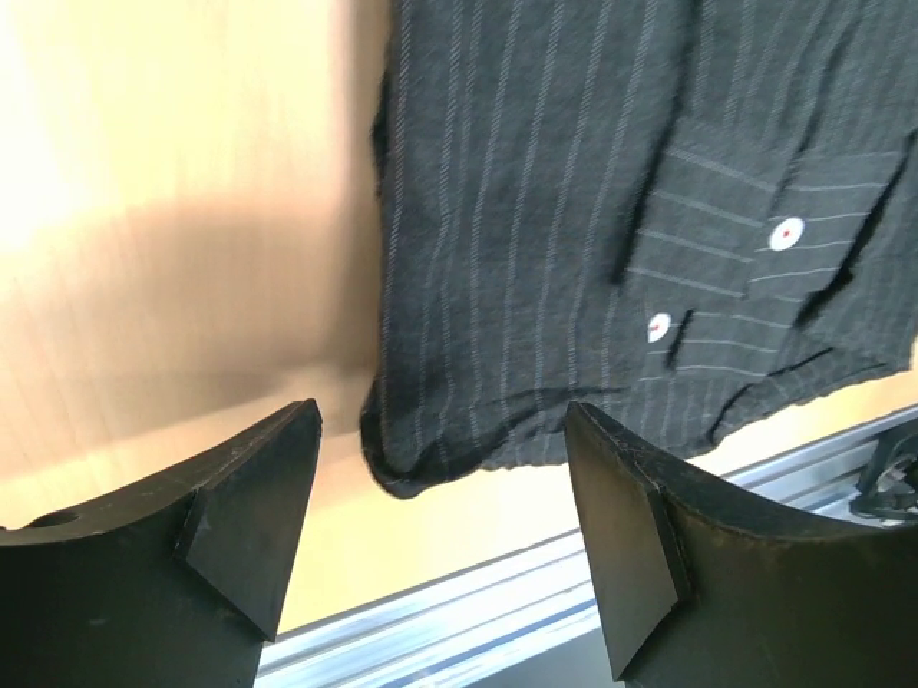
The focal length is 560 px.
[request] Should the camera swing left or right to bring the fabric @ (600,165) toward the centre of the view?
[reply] right
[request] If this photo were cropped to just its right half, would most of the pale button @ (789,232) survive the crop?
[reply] yes
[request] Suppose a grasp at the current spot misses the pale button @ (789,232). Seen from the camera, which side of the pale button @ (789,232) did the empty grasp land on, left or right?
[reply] left
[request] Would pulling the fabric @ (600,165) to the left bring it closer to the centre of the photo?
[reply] yes
